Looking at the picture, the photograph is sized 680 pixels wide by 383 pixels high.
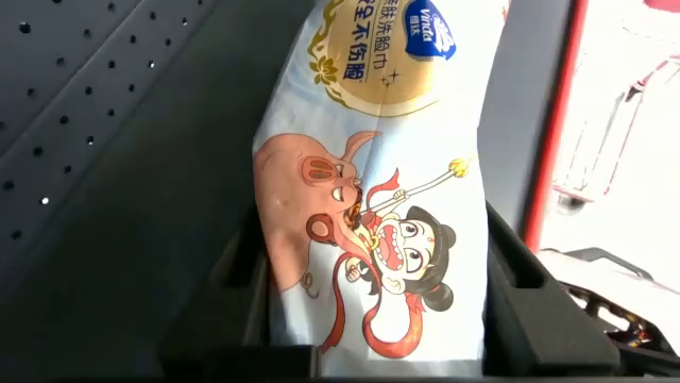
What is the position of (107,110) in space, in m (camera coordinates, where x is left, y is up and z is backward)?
(0.167, 0.063, -0.255)

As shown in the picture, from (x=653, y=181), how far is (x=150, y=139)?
150.1 cm

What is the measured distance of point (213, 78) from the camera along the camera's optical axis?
11.63 inches

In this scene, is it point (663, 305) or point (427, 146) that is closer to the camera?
point (427, 146)

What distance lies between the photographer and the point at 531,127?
0.24 metres

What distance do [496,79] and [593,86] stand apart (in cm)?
135.8

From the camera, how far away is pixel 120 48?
9.78 inches

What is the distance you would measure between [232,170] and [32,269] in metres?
0.15

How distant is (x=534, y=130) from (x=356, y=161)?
20.5 centimetres

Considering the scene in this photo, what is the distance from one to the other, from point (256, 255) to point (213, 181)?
0.601 ft

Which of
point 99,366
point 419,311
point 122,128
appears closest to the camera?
point 419,311

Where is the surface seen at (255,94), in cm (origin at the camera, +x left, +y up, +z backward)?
(6.6, 8.3, -28.5)

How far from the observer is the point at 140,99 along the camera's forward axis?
0.910 ft

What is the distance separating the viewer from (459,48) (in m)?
0.10

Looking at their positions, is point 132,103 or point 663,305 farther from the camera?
point 663,305

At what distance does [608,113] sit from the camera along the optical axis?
125.7cm

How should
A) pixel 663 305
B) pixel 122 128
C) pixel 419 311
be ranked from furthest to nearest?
pixel 663 305, pixel 122 128, pixel 419 311

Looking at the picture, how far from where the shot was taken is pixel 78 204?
253 mm

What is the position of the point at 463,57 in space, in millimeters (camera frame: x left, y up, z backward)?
(-36, 39, -99)

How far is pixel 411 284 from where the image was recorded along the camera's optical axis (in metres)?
0.08

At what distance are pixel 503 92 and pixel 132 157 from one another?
0.28 meters

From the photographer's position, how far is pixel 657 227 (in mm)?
1112

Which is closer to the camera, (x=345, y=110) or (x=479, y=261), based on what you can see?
(x=479, y=261)
